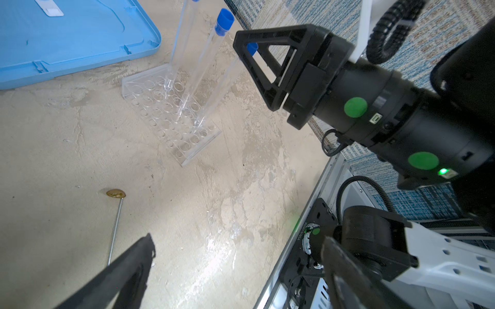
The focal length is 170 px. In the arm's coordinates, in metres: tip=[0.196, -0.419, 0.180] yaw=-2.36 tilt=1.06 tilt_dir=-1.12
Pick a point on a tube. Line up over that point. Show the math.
Tube: at (225, 17)
Going straight down, the gripper lands at: (169, 250)
Offset right in the picture ≈ -0.016 m, ignoring height (the point only appears right of the landing spot because of the viewpoint)
Offset up in the picture ≈ 0.193 m
Picture right, in the arm's axes = (cos(yaw), sin(yaw)) = (cos(-2.36), sin(-2.36)) = (-0.710, -0.704)
Picture up, in the arm's axes = (-sin(yaw), cos(yaw)) = (0.704, -0.710)
Move = offset right × picture right + offset up × picture up = -0.016 × (-0.710, -0.704) + 0.193 × (0.704, -0.710) = (0.147, -0.126) m
Target = tip + move = (0.196, -0.419) + (0.147, -0.126) = (0.343, -0.545) m
Length of the move = √(0.147² + (-0.126)²) = 0.194 m
Lined up before the move (within 0.02 m)? 0.194 ≥ 0.02, so no
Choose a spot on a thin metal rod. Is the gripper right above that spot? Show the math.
Thin metal rod: at (122, 197)
Going straight down, the gripper lands at: (169, 250)
Offset right in the picture ≈ -0.065 m
Offset up in the picture ≈ 0.053 m
Picture right, in the arm's axes = (cos(yaw), sin(yaw)) = (cos(-2.36), sin(-2.36)) = (-0.710, -0.704)
Picture up, in the arm's axes = (-sin(yaw), cos(yaw)) = (0.704, -0.710)
Move = offset right × picture right + offset up × picture up = -0.065 × (-0.710, -0.704) + 0.053 × (0.704, -0.710) = (0.083, 0.008) m
Target = tip + move = (0.196, -0.419) + (0.083, 0.008) = (0.279, -0.411) m
Length of the move = √(0.083² + 0.008²) = 0.083 m
Lined up (within 0.02 m)? 0.083 ≥ 0.02, so no
